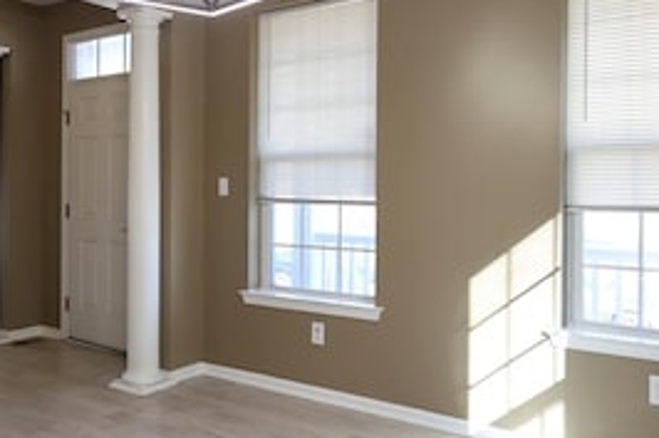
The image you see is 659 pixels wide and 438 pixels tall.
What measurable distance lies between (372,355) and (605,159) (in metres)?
1.64

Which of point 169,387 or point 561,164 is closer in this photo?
point 561,164

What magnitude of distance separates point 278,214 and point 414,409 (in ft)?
4.77

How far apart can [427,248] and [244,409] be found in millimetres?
1417

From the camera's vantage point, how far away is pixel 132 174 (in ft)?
14.6

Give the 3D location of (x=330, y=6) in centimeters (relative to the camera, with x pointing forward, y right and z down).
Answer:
(428, -2, -130)

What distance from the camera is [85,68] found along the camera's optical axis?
215 inches

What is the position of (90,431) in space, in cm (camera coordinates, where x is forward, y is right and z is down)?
(363, -128, 113)

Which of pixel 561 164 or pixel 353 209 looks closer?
pixel 561 164

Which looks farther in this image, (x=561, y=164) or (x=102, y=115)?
(x=102, y=115)

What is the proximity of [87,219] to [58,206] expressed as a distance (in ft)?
1.50

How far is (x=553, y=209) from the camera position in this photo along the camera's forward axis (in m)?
3.60

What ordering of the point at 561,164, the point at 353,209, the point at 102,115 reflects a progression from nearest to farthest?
the point at 561,164, the point at 353,209, the point at 102,115

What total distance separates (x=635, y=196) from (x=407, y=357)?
144 cm

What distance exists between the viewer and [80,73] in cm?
549

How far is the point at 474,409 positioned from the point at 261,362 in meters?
1.40

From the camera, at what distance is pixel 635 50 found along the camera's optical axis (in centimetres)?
341

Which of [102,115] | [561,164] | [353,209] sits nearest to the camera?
[561,164]

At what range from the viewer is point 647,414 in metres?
3.41

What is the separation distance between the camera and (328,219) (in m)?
4.39

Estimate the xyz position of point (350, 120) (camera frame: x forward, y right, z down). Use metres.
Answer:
(4.24, 0.10, -0.60)

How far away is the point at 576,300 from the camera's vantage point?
12.0 feet

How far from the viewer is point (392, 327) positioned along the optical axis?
411 cm
